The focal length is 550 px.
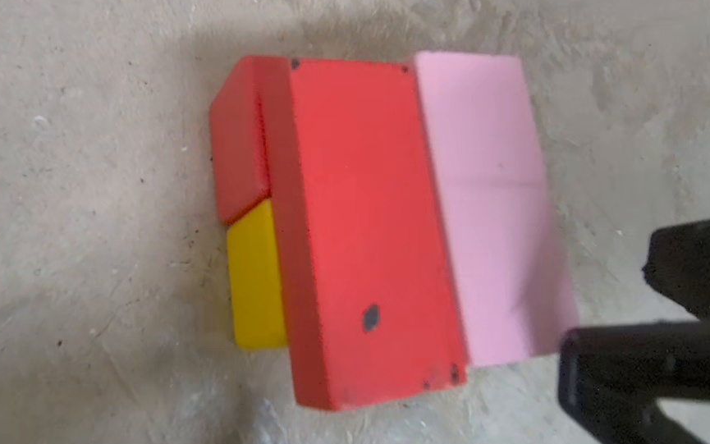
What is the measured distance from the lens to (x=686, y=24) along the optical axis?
256 millimetres

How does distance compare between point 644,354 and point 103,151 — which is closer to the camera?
point 644,354

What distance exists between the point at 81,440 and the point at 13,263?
0.04m

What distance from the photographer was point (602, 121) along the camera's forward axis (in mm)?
216

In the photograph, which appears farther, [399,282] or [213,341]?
[213,341]

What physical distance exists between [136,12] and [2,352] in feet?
0.28

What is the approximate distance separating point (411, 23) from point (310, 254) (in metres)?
0.11

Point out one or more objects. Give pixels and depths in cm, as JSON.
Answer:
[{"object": "pink block", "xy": [487, 203], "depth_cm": 12.0}, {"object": "red slab", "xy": [367, 231], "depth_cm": 10.5}, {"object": "yellow block", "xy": [256, 281], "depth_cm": 11.9}]

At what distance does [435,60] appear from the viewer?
12.1 cm

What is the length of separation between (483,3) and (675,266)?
98 millimetres

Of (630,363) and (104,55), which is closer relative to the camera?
(630,363)

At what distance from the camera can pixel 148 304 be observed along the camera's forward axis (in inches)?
4.84

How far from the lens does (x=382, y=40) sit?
0.17m

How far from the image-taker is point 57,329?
0.11m

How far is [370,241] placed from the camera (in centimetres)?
10.4

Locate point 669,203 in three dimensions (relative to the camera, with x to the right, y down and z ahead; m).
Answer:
(0.108, -0.007, 0.223)

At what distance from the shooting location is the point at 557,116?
0.674 feet

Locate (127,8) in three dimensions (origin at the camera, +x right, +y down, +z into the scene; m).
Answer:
(-0.060, -0.053, 0.135)
